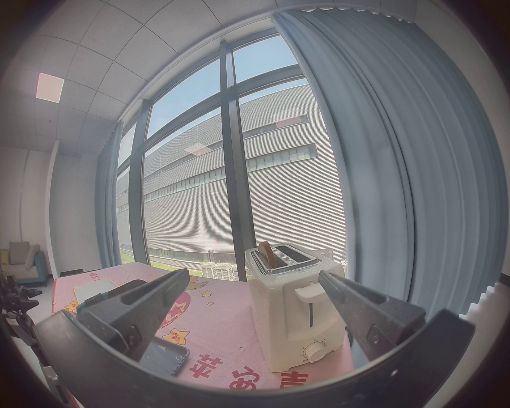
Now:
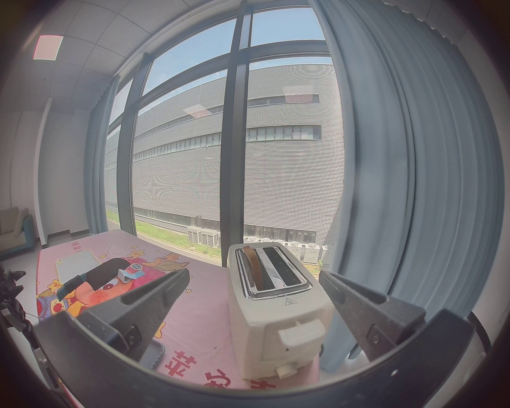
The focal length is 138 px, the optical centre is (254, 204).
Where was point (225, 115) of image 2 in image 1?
[225, 148]
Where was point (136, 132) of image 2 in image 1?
[144, 174]
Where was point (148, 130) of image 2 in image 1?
[154, 172]
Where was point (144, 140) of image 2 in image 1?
[152, 181]
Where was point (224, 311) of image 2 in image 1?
[247, 315]
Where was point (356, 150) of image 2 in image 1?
[342, 152]
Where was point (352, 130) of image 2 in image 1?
[335, 136]
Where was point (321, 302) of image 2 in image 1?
[332, 264]
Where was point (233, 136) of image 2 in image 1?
[235, 164]
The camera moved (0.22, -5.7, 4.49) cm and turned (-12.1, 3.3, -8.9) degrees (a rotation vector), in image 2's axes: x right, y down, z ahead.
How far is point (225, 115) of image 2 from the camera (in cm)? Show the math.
Match in image 1: (225, 148)
Lens distortion: too large to triangulate
Estimated depth ≈ 61.1 cm
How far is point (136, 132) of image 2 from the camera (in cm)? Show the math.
Match in image 1: (144, 174)
Lens distortion: too large to triangulate
Estimated depth ≈ 102.0 cm
